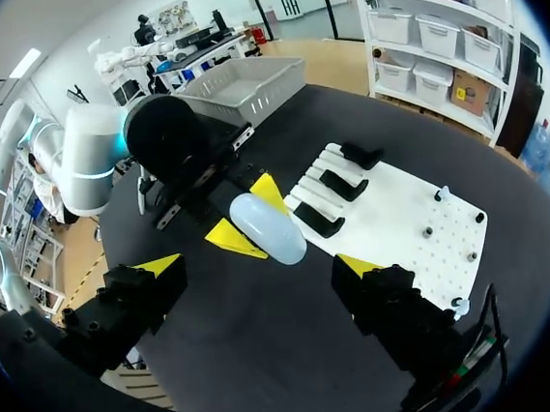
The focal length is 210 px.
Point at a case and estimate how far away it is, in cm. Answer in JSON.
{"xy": [269, 230], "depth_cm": 11.1}
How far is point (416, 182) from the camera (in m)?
0.23
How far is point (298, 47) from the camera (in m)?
2.88
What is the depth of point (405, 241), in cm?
19.8
